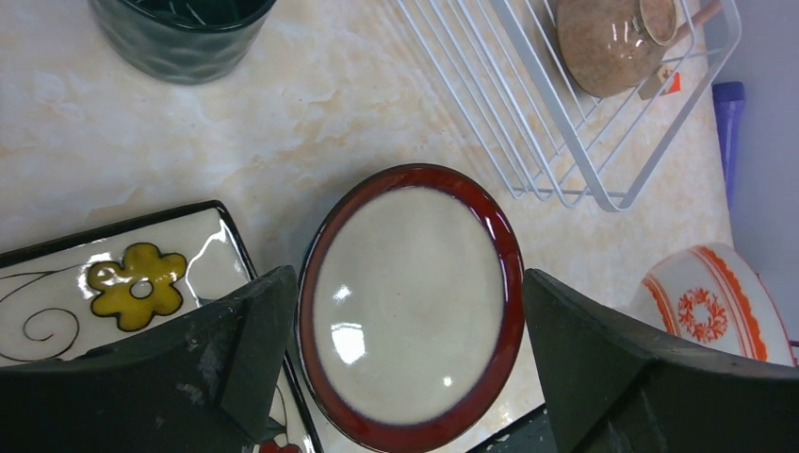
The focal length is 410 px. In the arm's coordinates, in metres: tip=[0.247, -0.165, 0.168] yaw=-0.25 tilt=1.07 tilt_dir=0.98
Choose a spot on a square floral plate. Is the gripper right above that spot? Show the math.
Square floral plate: at (95, 285)
Spot straight below the gripper: (307, 275)
Offset right in the picture ≈ -0.107 m
Offset up in the picture ≈ -0.006 m
Picture right, in the arm's axes = (cos(yaw), sin(yaw)) = (cos(-0.25), sin(-0.25)) = (0.969, -0.247)
Picture up, in the arm's axes = (-sin(yaw), cos(yaw)) = (0.247, 0.969)
Move = offset right × picture right + offset up × picture up = -0.107 × (0.969, -0.247) + (-0.006) × (0.247, 0.969) = (-0.105, 0.021) m
Target = tip + move = (0.247, -0.165) + (-0.105, 0.021) = (0.142, -0.144) m
Length of the move = √((-0.105)² + 0.021²) = 0.107 m
Lined up (within 0.02 m)? 0.107 ≥ 0.02, so no
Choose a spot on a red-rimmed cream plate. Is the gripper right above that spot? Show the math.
Red-rimmed cream plate: at (412, 323)
Spot straight below the gripper: (307, 275)
Offset right in the picture ≈ 0.083 m
Offset up in the picture ≈ -0.035 m
Picture right, in the arm's axes = (cos(yaw), sin(yaw)) = (cos(-0.25), sin(-0.25)) = (0.969, -0.247)
Picture up, in the arm's axes = (-sin(yaw), cos(yaw)) = (0.247, 0.969)
Move = offset right × picture right + offset up × picture up = 0.083 × (0.969, -0.247) + (-0.035) × (0.247, 0.969) = (0.072, -0.054) m
Target = tip + move = (0.247, -0.165) + (0.072, -0.054) = (0.319, -0.219) m
Length of the move = √(0.072² + (-0.054)²) = 0.090 m
Lined up (within 0.02 m)? 0.090 ≥ 0.02, so no
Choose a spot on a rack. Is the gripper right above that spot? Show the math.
Rack: at (503, 84)
Spot straight below the gripper: (307, 275)
Offset right in the picture ≈ 0.189 m
Offset up in the picture ≈ 0.176 m
Picture right, in the arm's axes = (cos(yaw), sin(yaw)) = (cos(-0.25), sin(-0.25)) = (0.969, -0.247)
Picture up, in the arm's axes = (-sin(yaw), cos(yaw)) = (0.247, 0.969)
Move = offset right × picture right + offset up × picture up = 0.189 × (0.969, -0.247) + 0.176 × (0.247, 0.969) = (0.227, 0.124) m
Target = tip + move = (0.247, -0.165) + (0.227, 0.124) = (0.474, -0.041) m
Length of the move = √(0.227² + 0.124²) = 0.259 m
Lined up (within 0.02 m)? 0.259 ≥ 0.02, so no
